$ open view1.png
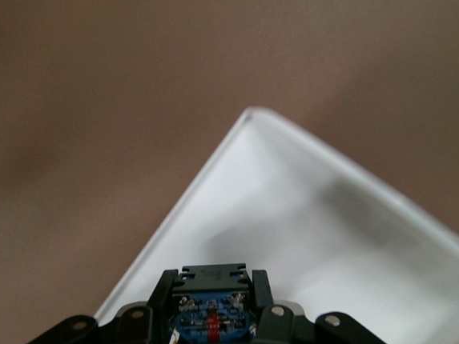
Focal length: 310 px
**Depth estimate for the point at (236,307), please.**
The camera's distance to the point at (236,307) comes out to 134 mm.

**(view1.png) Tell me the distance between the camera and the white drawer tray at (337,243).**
The white drawer tray at (337,243) lies at roughly 185 mm from the camera.

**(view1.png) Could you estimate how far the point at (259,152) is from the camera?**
The estimated depth of the point at (259,152) from the camera is 175 mm.

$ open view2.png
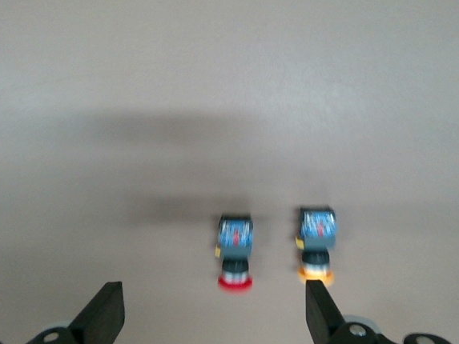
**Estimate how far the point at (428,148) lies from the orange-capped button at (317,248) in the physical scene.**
The point at (428,148) lies at a distance from the orange-capped button at (317,248) of about 155 mm.

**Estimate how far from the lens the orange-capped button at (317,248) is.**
The orange-capped button at (317,248) lies at roughly 323 mm from the camera.

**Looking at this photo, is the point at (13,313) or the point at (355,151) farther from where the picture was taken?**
Of the point at (13,313) and the point at (355,151), the one sitting further away is the point at (13,313).

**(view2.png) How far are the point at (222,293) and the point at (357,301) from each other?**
The vector from the point at (222,293) to the point at (357,301) has a length of 157 mm.

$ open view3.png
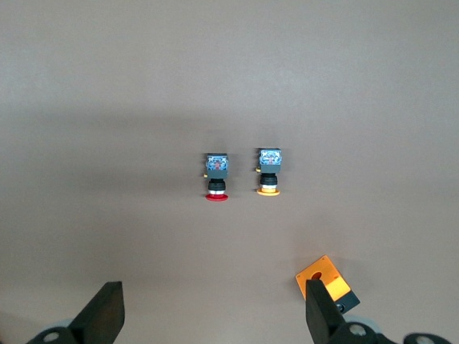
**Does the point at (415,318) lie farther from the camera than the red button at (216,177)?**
yes

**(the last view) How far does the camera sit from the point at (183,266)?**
Along the camera's viewing axis, the point at (183,266) is 571 mm out.

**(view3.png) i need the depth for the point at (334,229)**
Looking through the camera, the point at (334,229) is about 559 mm away.

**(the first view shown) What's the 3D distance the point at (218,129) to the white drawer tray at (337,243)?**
The distance from the point at (218,129) to the white drawer tray at (337,243) is 177 mm.

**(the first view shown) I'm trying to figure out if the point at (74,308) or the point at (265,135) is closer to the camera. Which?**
For the point at (74,308) versus the point at (265,135), closer to the camera is the point at (265,135).

